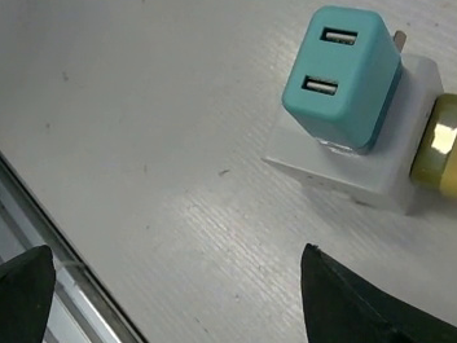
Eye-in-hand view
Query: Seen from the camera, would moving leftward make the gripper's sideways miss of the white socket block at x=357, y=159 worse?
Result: yes
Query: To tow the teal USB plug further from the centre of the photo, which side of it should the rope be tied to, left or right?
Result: right
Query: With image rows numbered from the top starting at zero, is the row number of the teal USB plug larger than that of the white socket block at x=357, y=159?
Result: no
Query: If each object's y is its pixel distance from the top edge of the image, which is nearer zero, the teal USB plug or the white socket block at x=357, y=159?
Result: the teal USB plug
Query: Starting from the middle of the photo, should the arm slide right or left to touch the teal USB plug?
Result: right
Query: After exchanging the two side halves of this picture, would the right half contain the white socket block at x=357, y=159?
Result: no
